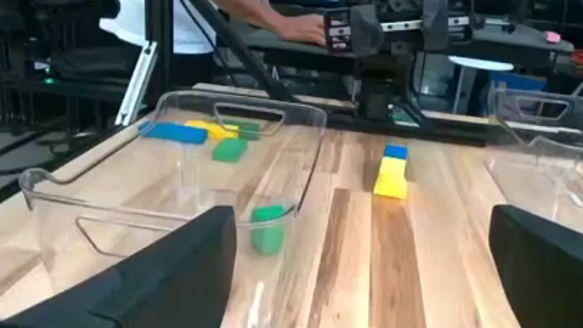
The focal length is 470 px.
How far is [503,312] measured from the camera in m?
0.37

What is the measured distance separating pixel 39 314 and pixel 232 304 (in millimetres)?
307

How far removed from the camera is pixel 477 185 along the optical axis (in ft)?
1.94

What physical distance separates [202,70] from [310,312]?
652 mm

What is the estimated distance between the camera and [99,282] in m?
0.07

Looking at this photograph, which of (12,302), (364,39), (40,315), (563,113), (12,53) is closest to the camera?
(40,315)

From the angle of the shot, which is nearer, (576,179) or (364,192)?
(364,192)

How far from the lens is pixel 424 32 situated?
50.7 cm

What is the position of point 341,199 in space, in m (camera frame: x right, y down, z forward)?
(0.058, 0.041, 0.532)

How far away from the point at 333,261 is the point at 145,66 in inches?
18.61

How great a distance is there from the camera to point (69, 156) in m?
0.59

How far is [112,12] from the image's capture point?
920 mm

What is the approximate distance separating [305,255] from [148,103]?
0.47 metres

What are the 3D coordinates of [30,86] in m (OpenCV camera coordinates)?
(-0.439, -0.132, 0.813)

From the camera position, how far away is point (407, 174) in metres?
0.61

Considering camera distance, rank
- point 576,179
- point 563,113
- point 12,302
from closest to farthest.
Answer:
point 12,302 < point 576,179 < point 563,113

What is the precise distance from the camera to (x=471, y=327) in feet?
1.14

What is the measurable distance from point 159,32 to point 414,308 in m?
0.58

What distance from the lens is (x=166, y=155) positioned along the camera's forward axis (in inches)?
24.04

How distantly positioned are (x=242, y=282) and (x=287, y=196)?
6.23 inches

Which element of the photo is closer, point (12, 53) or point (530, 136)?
point (530, 136)

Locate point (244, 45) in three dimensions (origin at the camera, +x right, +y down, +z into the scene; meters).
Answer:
(-0.074, -0.190, 0.741)

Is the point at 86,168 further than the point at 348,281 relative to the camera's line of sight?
Yes
